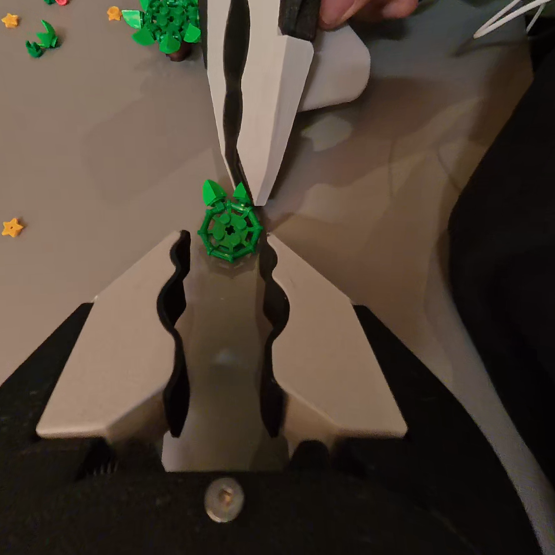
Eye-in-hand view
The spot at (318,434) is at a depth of 2.7 in.
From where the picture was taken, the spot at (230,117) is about 5.8 in away.
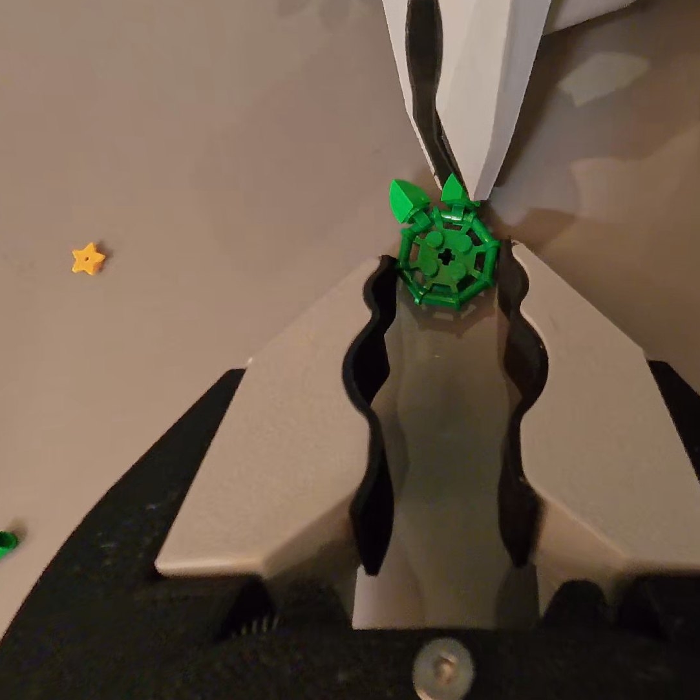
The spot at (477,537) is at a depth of 5.4 in.
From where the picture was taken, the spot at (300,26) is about 6.9 in away.
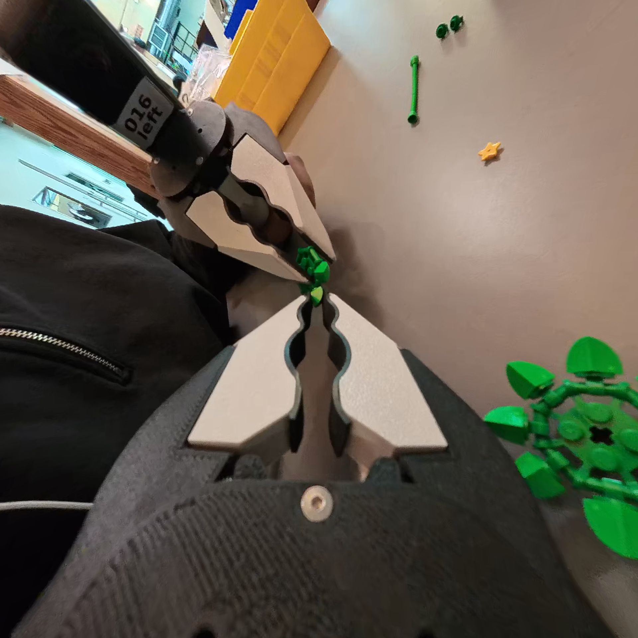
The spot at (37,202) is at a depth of 137.7 in.
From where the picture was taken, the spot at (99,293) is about 8.9 in away.
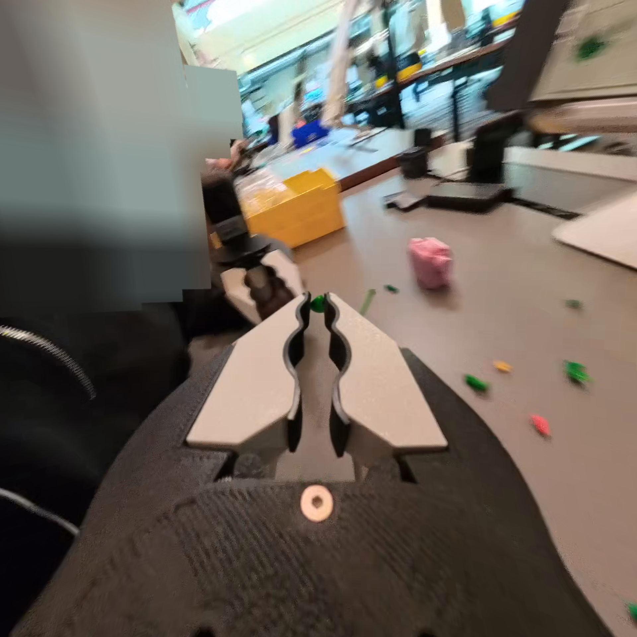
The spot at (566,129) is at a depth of 10.2 in.
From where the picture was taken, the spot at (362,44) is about 125.2 in away.
